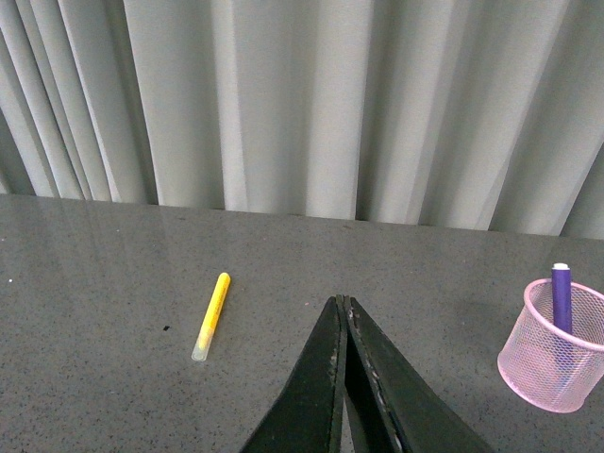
how much behind the cup at <557, 357> is pixel <392, 310>

139 millimeters

Depth reading at pixel <383, 391>?

66 millimeters

At what distance from the camera does pixel <310, 308> appear?

464 millimeters

Let me know the depth of pixel <335, 243>.

598 millimeters

Which has more distance from the camera: pixel <412, 209> or pixel <524, 428>?

pixel <412, 209>

How far away from the viewer does pixel <235, 229> sit?

620 millimeters

